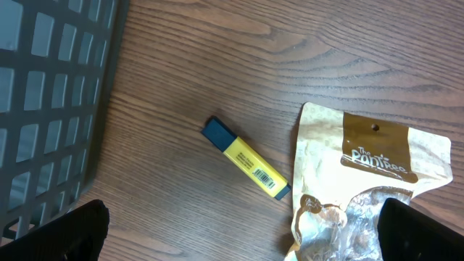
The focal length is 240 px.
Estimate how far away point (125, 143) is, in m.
0.280
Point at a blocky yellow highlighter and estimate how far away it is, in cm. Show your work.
Position in the image: (246, 168)
Endpoints: (206, 122), (285, 194)
Apparent size = √((285 - 206)² + (194 - 122)²) = 107 px
True size ≈ 11.6 cm
Depth = focal length · true size / apparent size = 240 · 11.6 / 107 = 26.0 cm
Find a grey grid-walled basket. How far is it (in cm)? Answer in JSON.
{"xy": [43, 86], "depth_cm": 15.4}
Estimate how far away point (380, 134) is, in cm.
24.0
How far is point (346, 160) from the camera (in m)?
0.226
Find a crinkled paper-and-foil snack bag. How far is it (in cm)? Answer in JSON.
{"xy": [363, 180], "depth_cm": 22.8}
